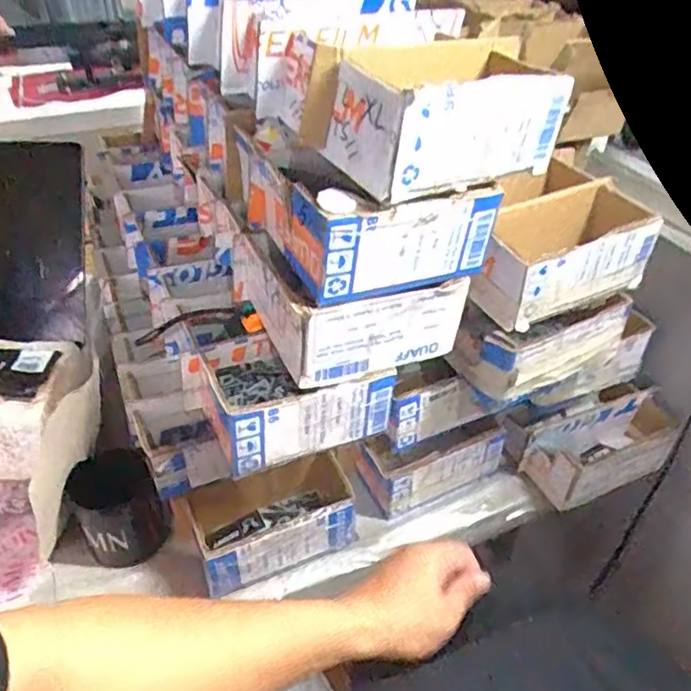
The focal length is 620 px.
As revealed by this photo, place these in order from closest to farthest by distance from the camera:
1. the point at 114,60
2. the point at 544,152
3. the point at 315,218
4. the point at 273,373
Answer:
the point at 315,218
the point at 544,152
the point at 273,373
the point at 114,60

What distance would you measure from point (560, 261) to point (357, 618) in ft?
1.075

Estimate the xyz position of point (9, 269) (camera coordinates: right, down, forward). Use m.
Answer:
(-0.695, -0.157, 1.280)

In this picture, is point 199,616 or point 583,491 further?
point 583,491

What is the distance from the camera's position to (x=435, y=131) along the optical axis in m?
0.401

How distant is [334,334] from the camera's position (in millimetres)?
484

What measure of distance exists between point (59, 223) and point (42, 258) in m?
0.141

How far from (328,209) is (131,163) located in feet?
1.864

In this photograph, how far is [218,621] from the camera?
1.241 ft

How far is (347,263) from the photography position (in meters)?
0.443

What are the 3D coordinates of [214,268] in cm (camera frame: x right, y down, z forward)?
(-13.8, -8.1, 65.1)

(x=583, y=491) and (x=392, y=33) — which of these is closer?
(x=392, y=33)

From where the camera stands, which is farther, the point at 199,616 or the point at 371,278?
the point at 371,278

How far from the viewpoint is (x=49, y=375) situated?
69.3 cm

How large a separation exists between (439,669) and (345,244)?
31.1cm

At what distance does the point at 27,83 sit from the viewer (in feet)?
5.278

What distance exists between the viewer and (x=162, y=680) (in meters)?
0.343

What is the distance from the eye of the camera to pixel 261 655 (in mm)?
384

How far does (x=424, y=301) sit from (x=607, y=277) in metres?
0.191

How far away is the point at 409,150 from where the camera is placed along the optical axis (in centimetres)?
39.8

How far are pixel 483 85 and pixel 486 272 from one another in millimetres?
201

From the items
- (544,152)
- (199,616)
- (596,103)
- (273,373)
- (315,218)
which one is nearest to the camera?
(199,616)

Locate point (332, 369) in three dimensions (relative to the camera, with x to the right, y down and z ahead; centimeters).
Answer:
(-1.1, 2.0, 51.2)
